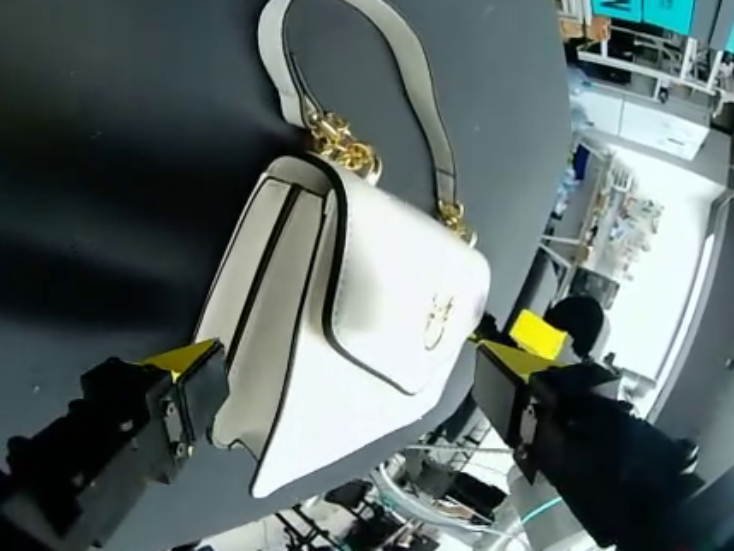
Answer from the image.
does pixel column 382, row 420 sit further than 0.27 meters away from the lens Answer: nope
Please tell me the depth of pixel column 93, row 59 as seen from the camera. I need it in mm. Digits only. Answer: 69
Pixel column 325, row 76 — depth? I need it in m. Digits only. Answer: 0.141
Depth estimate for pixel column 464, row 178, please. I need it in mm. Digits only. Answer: 293
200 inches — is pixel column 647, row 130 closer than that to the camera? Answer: yep
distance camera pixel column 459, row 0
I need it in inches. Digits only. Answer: 7.4
